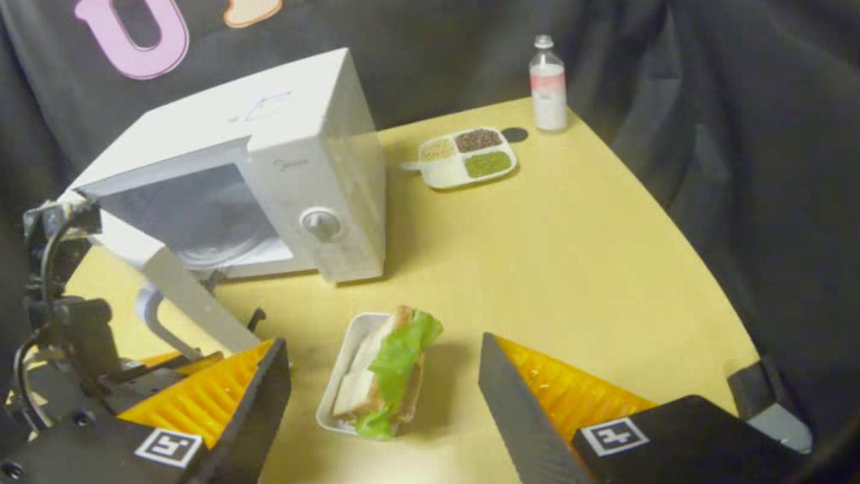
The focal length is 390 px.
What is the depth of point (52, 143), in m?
0.78
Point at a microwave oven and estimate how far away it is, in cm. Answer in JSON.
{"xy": [280, 164], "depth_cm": 36.8}
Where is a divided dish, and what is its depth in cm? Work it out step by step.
Pixel: (466, 159)
Opposite edges: (418, 170), (512, 147)
Apparent size = sqrt((512 - 418)^2 + (170 - 147)^2) = 97 px
Physical size ≈ 16.1 cm
Depth = focal length * physical size / apparent size = 390 * 16.1 / 97 = 64.7 cm
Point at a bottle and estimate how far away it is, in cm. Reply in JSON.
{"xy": [548, 87], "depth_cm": 56.1}
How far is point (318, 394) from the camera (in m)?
0.37
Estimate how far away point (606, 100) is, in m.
0.73
